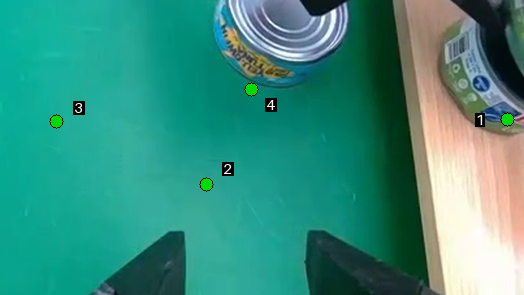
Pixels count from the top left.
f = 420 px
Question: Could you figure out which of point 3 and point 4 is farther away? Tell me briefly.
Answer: I think point 4.

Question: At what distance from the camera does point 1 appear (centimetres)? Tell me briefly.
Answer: It's 26.9 cm away.

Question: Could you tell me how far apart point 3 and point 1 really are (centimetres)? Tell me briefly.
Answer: Somewhere around 26.6 cm.

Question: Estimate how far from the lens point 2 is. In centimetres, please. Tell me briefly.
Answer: Depth: 26.1 cm.

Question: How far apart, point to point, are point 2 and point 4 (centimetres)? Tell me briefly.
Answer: I'd say 7.3 cm.

